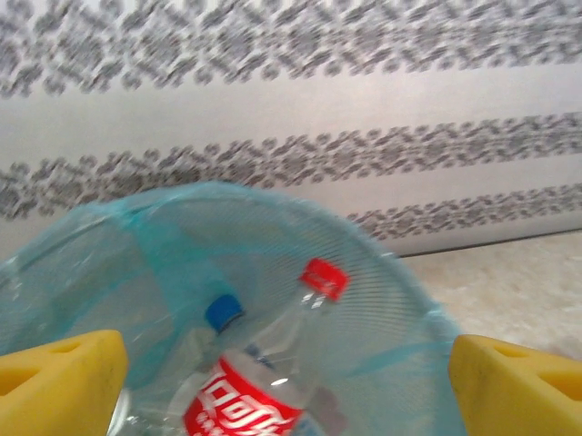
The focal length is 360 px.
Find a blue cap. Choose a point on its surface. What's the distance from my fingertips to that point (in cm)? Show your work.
Where the fingertips would meet: at (288, 351), depth ≈ 9.4 cm
Blue cap: at (223, 312), depth ≈ 30.4 cm
Forward = object depth − fingertip depth = 30.4 − 9.4 = 21.0 cm
Right of the fingertips ≈ -5.3 cm
Down from the fingertips ≈ 4.4 cm
Distance = √(forward² + right² + down²) = √(21.0² + (-5.3)² + 4.4²) = 22.1 cm
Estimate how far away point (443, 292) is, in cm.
53.5
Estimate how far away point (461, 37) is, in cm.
33.9
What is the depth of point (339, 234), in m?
0.23
